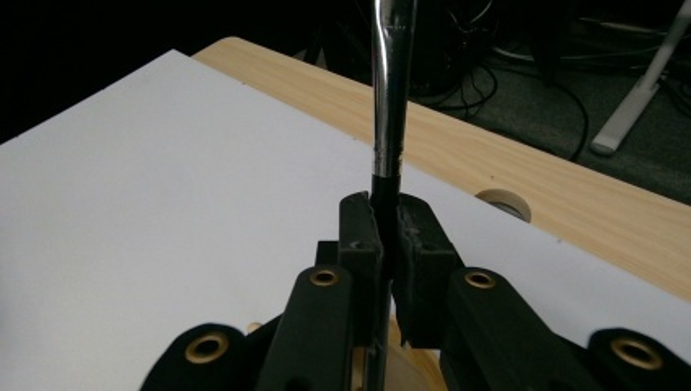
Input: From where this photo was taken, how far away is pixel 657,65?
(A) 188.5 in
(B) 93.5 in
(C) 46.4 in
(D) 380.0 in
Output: (C)
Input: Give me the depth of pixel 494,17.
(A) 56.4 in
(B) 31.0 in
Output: (A)
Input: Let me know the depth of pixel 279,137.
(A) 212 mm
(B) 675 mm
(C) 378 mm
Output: (C)
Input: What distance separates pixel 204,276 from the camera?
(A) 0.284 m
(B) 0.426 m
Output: (A)
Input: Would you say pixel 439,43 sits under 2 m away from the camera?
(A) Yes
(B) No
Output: (A)
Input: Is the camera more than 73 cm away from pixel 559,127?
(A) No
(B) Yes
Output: (B)
